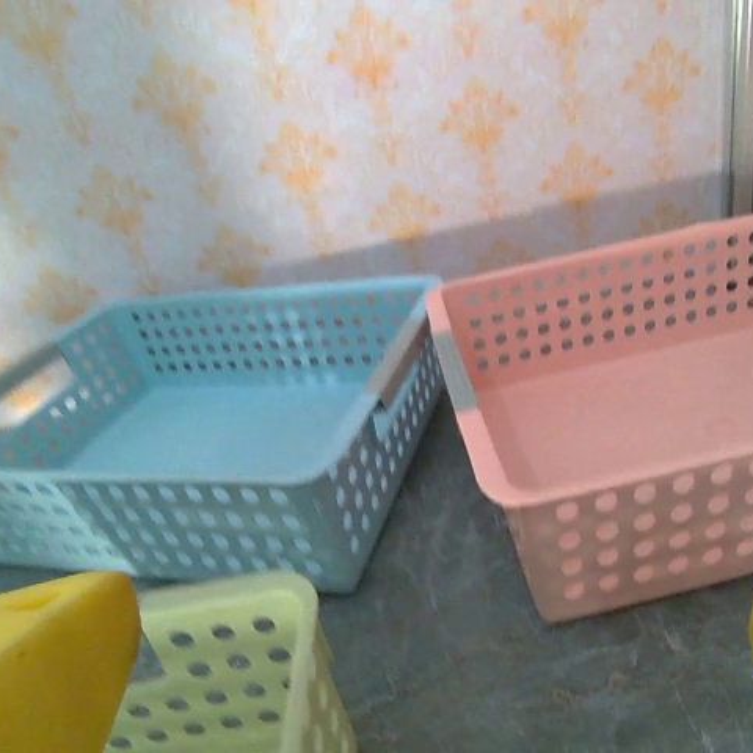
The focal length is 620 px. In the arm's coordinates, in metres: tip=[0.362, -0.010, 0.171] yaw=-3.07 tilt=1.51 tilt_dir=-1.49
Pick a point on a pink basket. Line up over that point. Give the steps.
Pink basket: at (689, 392)
Where the gripper would land: below the image
Offset right in the image ≈ 0.126 m
Offset up in the image ≈ 0.265 m
Image right, in the arm's axes = (cos(yaw), sin(yaw)) = (cos(-3.07), sin(-3.07)) = (-0.997, -0.072)
Image up, in the arm's axes = (-sin(yaw), cos(yaw)) = (0.072, -0.997)
Move = offset right × image right + offset up × image up = 0.126 × (-0.997, -0.072) + 0.265 × (0.072, -0.997) = (-0.107, -0.273) m
Goal = tip + move = (0.362, -0.010) + (-0.107, -0.273) = (0.255, -0.283) m
Length of the move = √((-0.107)² + (-0.273)²) = 0.293 m
Lined up already (within 0.02 m)? 0.293 ≥ 0.02, so no
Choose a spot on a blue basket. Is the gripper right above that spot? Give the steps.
Blue basket: at (203, 416)
Where the gripper would land: below the image
Offset right in the image ≈ -0.220 m
Offset up in the image ≈ 0.331 m
Image right, in the arm's axes = (cos(yaw), sin(yaw)) = (cos(-3.07), sin(-3.07)) = (-0.997, -0.072)
Image up, in the arm's axes = (-sin(yaw), cos(yaw)) = (0.072, -0.997)
Move = offset right × image right + offset up × image up = -0.220 × (-0.997, -0.072) + 0.331 × (0.072, -0.997) = (0.243, -0.314) m
Goal = tip + move = (0.362, -0.010) + (0.243, -0.314) = (0.605, -0.324) m
Length of the move = √(0.243² + (-0.314)²) = 0.397 m
Lined up (within 0.02 m)? 0.397 ≥ 0.02, so no
